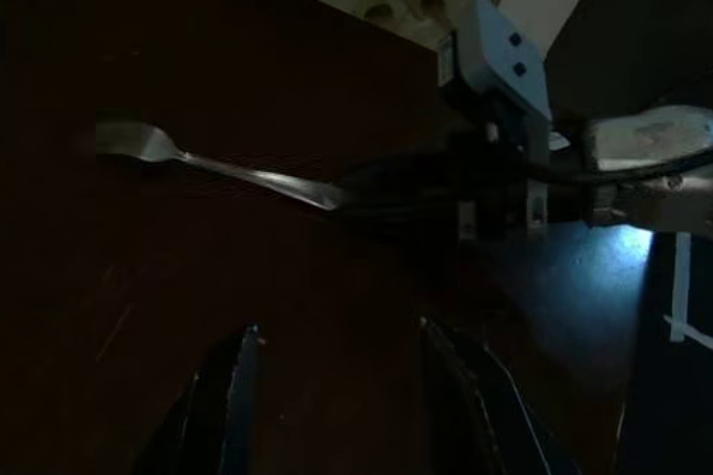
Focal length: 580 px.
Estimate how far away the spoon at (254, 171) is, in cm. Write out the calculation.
Physical span ≈ 15.3 cm
Edge pixels: (96, 132), (346, 194)
Apparent span = √((346 − 96)² + (194 − 132)²) = 258 px
Depth = focal length × physical span / apparent span = 580 × 15.3 / 258 = 34.4 cm
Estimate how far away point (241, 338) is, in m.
0.109
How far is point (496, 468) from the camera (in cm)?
7.3
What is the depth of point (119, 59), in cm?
39.1
